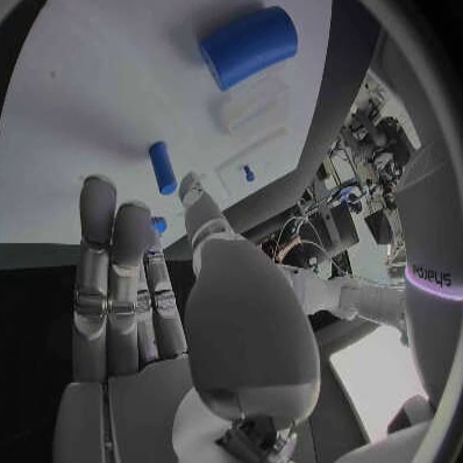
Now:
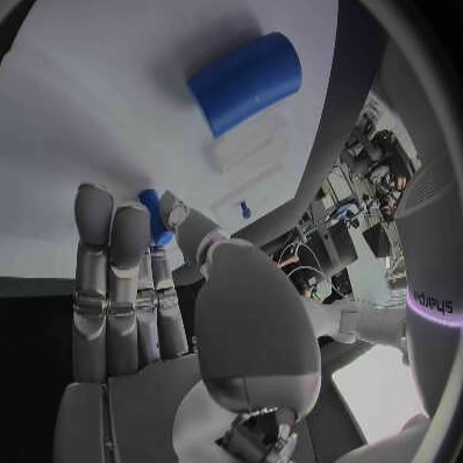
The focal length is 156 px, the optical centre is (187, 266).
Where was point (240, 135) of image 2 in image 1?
[244, 96]
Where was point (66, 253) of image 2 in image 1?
[75, 215]
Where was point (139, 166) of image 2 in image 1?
[150, 121]
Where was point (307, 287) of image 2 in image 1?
[309, 266]
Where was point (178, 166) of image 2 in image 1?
[187, 124]
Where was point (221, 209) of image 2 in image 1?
[226, 172]
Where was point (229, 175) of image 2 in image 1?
[234, 136]
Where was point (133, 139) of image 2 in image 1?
[147, 93]
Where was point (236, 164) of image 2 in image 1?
[241, 125]
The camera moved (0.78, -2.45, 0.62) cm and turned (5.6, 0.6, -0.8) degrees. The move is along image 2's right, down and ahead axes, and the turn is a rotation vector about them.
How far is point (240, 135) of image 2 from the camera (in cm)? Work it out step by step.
Same point in image 1: (244, 96)
Lens distortion: too large to triangulate
Estimated depth ≈ 11.6 cm
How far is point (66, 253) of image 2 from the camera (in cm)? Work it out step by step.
Same point in image 1: (75, 215)
Lens distortion: too large to triangulate
Estimated depth ≈ 16.2 cm
